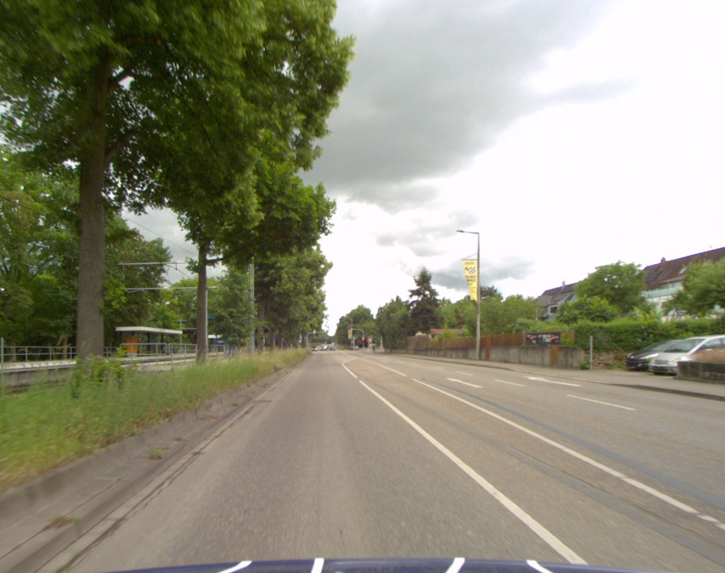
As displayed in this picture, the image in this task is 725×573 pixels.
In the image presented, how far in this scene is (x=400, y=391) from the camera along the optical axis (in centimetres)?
1501

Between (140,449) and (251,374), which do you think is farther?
(251,374)

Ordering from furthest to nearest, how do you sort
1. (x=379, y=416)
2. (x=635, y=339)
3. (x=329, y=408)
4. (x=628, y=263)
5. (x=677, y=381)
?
(x=628, y=263) → (x=635, y=339) → (x=677, y=381) → (x=329, y=408) → (x=379, y=416)

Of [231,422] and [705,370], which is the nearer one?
[231,422]

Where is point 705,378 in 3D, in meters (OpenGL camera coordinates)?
(11.44, -3.20, -15.00)

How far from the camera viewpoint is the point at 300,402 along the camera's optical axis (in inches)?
481

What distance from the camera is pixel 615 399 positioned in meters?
12.3

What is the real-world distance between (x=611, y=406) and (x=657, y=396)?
3.09m

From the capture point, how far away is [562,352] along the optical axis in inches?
980

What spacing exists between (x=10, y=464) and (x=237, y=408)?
6.64 meters

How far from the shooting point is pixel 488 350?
3564 centimetres

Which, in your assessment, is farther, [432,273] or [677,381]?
[432,273]

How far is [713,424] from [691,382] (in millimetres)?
8226

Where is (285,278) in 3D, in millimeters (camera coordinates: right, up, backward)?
(-5698, 572, -29608)

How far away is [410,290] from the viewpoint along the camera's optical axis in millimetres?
67743

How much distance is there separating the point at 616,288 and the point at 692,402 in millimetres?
52890

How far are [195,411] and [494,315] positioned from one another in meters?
39.5

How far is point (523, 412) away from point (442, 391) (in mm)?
4869

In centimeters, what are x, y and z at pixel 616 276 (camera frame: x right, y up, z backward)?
(3253, 91, -5878)

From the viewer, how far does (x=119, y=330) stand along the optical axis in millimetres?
35180

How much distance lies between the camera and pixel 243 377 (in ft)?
45.2

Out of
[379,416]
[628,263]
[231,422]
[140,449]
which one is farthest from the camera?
[628,263]

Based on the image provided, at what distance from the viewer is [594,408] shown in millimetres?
10663
